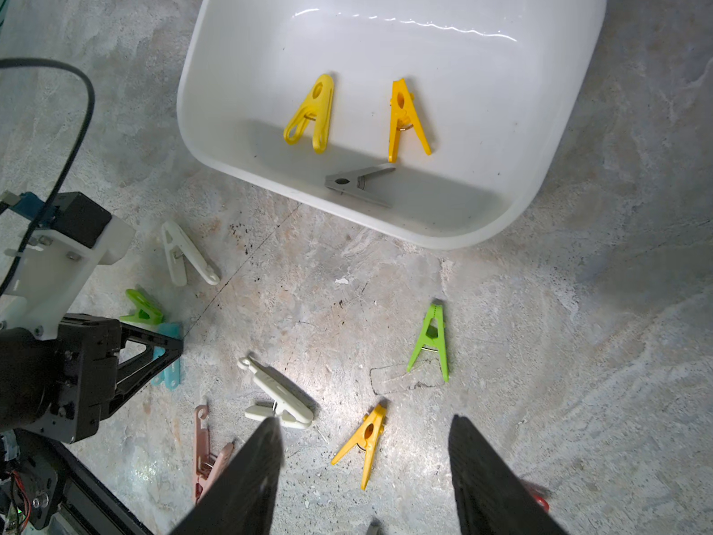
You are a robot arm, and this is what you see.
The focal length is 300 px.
Q: lateral offset of the yellow clothespin at (x=313, y=110) from the end effector's fingertips. I need it in m. Roughly is fine. left 0.04 metres
Determine whether the green pin at (x=430, y=341) is positioned to the right of the gripper in the frame. yes
What is the depth gap between the gripper fingertips and the yellow clothespin at (x=313, y=110), along the approach direction only, in m? Roughly is fine. 0.21 metres
